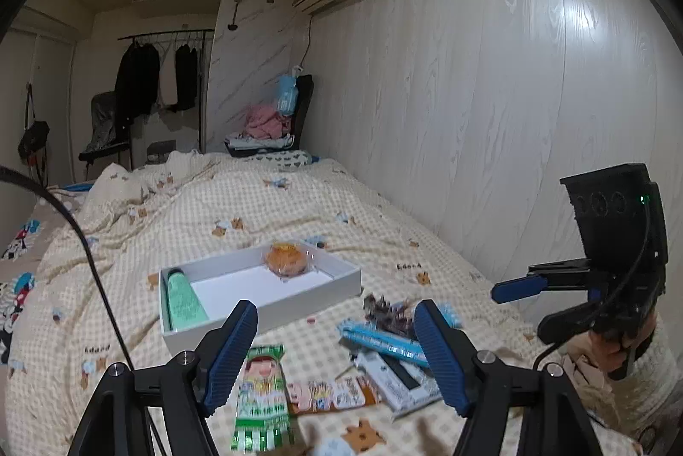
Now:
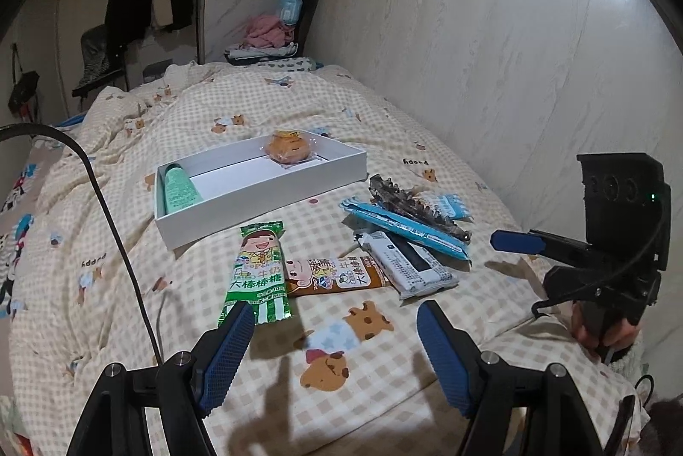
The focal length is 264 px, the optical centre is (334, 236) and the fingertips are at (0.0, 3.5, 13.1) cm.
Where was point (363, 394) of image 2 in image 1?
out of view
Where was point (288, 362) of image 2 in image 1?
out of view
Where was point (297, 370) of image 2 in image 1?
out of view
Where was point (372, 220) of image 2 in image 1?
[366, 344]
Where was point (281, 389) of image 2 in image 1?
out of view
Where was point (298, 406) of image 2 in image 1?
out of view
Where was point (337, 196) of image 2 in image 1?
[333, 315]
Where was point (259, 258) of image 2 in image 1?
[263, 385]
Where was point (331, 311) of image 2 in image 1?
[329, 429]
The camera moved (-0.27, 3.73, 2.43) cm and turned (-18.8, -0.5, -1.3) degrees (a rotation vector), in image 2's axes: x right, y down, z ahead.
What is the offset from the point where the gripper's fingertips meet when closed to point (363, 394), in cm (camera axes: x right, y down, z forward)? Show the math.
Same point in image 1: out of view, so can't triangulate
Depth ≈ 13.8 cm
Right of the camera ≈ 1.8 cm
Down from the camera ≈ 9.5 cm
From the fingertips = (right, down, depth) - fingertips = (1.8, 9.5, 13.8) - (0.0, 3.5, 13.1) = (1.8, 6.0, 0.7) cm
Between the fingers? no
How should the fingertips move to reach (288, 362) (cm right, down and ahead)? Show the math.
Same point in image 1: out of view, so can't triangulate
Depth ≈ 15.6 cm
Right of the camera ≈ -3.0 cm
Down from the camera ≈ 8.2 cm
From the fingertips = (right, down, depth) - fingertips = (-3.0, 8.2, 15.6) - (0.0, 3.5, 13.1) = (-3.0, 4.7, 2.5) cm
Between the fingers? no
